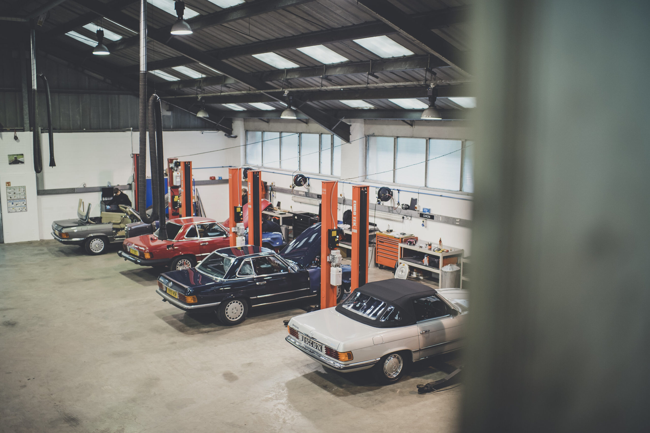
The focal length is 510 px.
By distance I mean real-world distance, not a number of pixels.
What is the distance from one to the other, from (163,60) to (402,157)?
26.5 feet

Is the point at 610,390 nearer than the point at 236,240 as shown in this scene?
Yes

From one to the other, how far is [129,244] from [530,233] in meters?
12.9

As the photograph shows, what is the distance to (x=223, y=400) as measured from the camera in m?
6.54

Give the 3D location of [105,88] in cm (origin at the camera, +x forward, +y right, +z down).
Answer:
(1923, -832, -488)

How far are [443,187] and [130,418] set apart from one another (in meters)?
9.71

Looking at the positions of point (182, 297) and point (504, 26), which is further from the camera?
point (182, 297)

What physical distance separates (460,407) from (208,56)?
44.5 feet

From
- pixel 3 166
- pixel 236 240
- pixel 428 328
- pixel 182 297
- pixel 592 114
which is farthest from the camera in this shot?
pixel 3 166

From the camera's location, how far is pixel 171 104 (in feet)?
68.4

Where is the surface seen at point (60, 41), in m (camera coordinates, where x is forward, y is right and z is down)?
(17.67, -9.24, -6.12)

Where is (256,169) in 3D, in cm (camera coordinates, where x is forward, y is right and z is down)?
(2136, -290, -198)

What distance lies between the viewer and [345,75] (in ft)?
39.8

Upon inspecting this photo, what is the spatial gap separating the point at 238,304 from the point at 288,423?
3526 mm

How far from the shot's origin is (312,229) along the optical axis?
11.6 m

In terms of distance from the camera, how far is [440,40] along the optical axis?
8.31 meters

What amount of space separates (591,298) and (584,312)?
19mm

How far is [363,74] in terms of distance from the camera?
11430 millimetres

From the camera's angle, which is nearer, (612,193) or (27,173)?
(612,193)

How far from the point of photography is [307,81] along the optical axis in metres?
13.8

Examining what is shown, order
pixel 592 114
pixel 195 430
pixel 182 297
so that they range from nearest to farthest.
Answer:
pixel 592 114, pixel 195 430, pixel 182 297

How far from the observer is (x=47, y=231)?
57.4ft

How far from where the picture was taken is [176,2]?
970 centimetres
